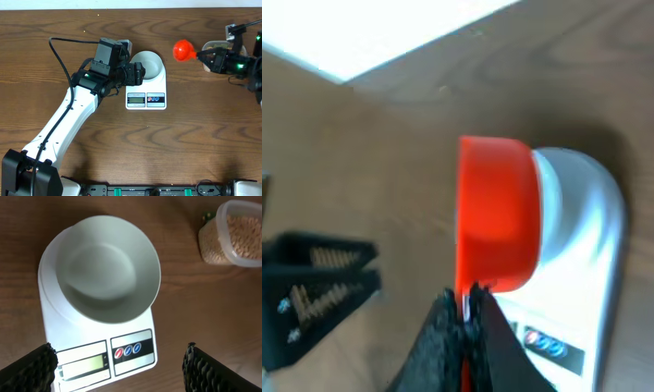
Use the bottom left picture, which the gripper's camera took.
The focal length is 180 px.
The approach depth from the fingertips to the beans at pixel <245, 233> is about 0.299 metres.
You point straight at the beans at pixel <245, 233> after moving 0.247 metres to the right and 0.028 metres up.
